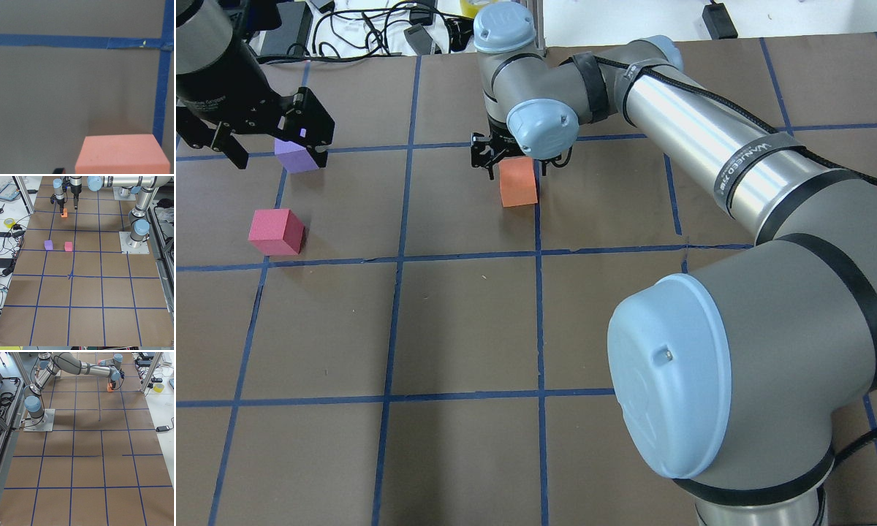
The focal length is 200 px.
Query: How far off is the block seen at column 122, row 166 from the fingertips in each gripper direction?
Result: left by 0.004 m; up by 0.022 m; back by 0.038 m
